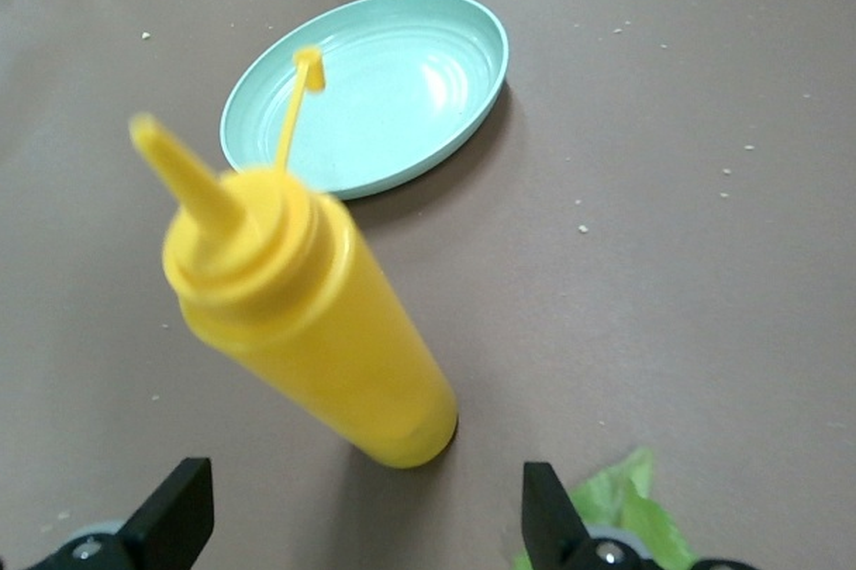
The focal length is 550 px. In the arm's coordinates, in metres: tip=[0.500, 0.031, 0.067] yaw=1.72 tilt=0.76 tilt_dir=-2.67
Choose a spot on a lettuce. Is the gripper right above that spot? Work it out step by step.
Lettuce: pixel (631, 514)
Going straight down, the gripper lands at: (432, 517)
Error right in the image ≈ 0.075 m
Error up in the image ≈ -0.006 m
Image right, in the arm's axes = (cos(yaw), sin(yaw)) = (cos(1.72), sin(1.72)) = (-0.149, 0.989)
Image up, in the arm's axes = (-sin(yaw), cos(yaw)) = (-0.989, -0.149)
Move = error right × image right + error up × image up = 0.075 × (-0.149, 0.989) + (-0.006) × (-0.989, -0.149) = (-0.005, 0.075) m
Goal = tip + move = (0.500, 0.031) + (-0.005, 0.075) = (0.495, 0.106) m
Length of the move = √((-0.005)² + 0.075²) = 0.075 m
Lined up (within 0.02 m)? 0.075 ≥ 0.02, so no
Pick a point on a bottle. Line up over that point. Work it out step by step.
Bottle: pixel (323, 332)
Going straight down, the gripper lands at: (432, 517)
Error right in the image ≈ 0.004 m
Error up in the image ≈ 0.022 m
Image right, in the arm's axes = (cos(yaw), sin(yaw)) = (cos(1.72), sin(1.72)) = (-0.149, 0.989)
Image up, in the arm's axes = (-sin(yaw), cos(yaw)) = (-0.989, -0.149)
Move = error right × image right + error up × image up = 0.004 × (-0.149, 0.989) + 0.022 × (-0.989, -0.149) = (-0.022, 0.001) m
Goal = tip + move = (0.500, 0.031) + (-0.022, 0.001) = (0.478, 0.032) m
Length of the move = √((-0.022)² + 0.001²) = 0.022 m
Lined up before moving (within 0.02 m)? 0.022 ≥ 0.02, so no
